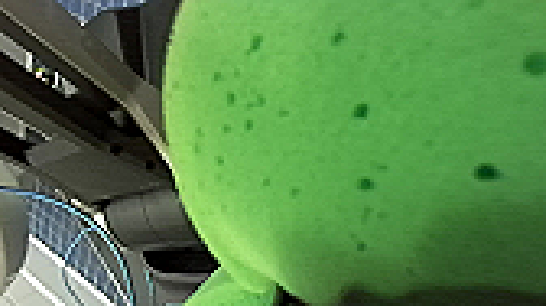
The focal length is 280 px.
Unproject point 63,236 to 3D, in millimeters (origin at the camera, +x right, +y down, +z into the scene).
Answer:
(-734, 292, 1025)

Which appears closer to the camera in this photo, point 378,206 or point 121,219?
point 378,206

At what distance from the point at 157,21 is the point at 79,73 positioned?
273 mm

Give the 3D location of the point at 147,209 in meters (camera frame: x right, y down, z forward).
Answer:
(-0.124, 0.057, 0.298)

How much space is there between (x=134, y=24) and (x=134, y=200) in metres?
0.302

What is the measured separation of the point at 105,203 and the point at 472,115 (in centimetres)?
35.4

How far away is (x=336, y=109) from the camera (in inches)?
2.11

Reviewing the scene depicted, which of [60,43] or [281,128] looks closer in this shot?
[281,128]

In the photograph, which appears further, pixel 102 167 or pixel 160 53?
pixel 160 53

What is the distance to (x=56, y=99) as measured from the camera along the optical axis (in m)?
0.203

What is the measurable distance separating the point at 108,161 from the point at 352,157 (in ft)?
0.779

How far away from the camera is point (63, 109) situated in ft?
0.675

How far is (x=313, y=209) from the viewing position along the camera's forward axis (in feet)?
0.200

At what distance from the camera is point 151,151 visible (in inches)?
9.87

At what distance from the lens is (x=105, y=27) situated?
432mm

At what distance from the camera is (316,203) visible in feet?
0.197

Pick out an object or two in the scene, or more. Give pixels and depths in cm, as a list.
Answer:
- bright green sponge [365, 138]: 5.2 cm

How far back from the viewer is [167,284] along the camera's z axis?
414 mm
